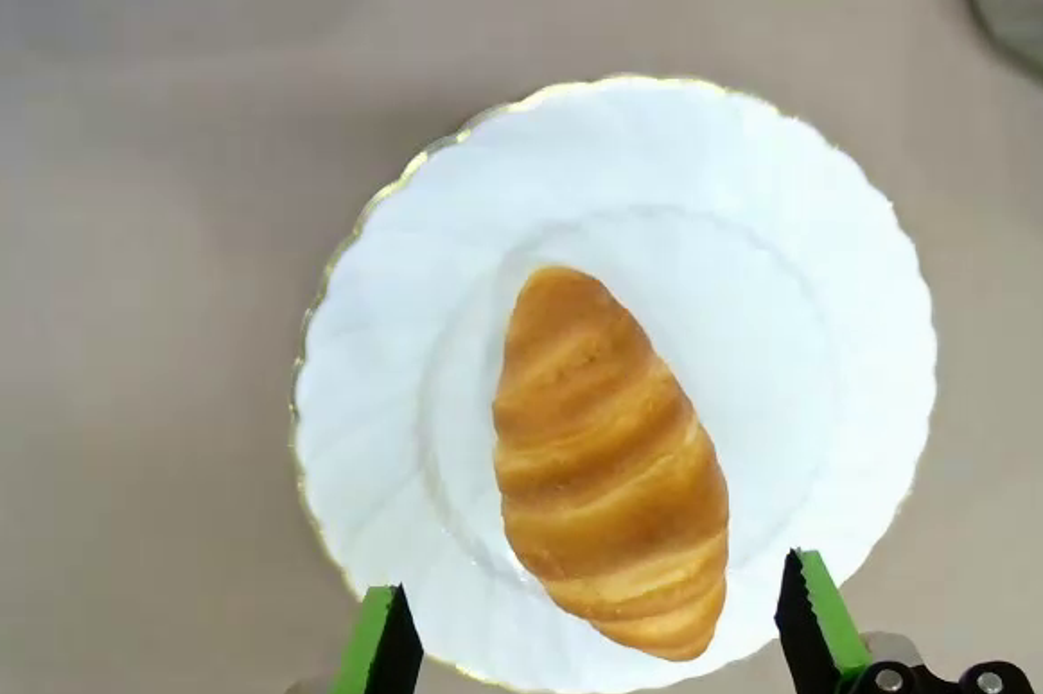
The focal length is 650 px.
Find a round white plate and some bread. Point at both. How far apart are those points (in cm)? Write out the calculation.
Round white plate: at (740, 234), depth ≈ 19.0 cm
Bread: at (616, 506), depth ≈ 17.5 cm
Offset in the image plane ≈ 9.0 cm
Depth offset = 19.0 − 17.5 = 1.5 cm
Straight-line distance = √(offset in the image plane² + depth offset²) = √(9.0² + 1.5²) = 9.1 cm
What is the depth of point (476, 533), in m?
0.218
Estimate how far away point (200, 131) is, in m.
0.165
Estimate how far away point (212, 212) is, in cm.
17.5
